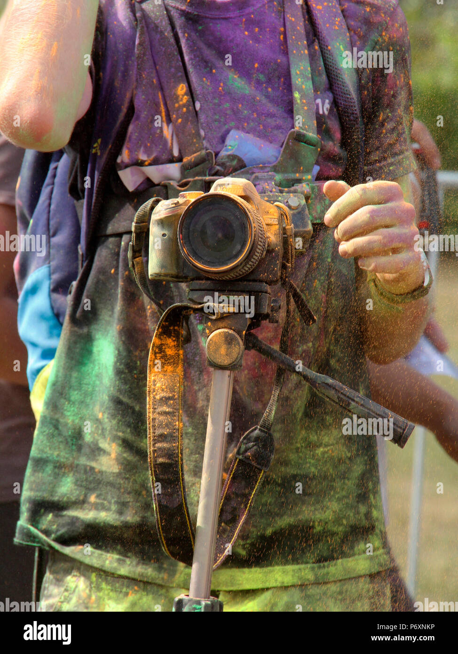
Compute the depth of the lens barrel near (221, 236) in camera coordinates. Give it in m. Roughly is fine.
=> roughly 0.81 m
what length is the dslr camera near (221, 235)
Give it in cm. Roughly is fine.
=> roughly 13 cm
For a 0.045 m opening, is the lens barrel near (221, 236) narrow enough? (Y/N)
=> N
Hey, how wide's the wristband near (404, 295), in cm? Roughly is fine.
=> roughly 6 cm
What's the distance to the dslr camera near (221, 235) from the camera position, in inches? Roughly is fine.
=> roughly 32 in
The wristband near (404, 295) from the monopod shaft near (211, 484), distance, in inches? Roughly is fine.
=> roughly 11 in
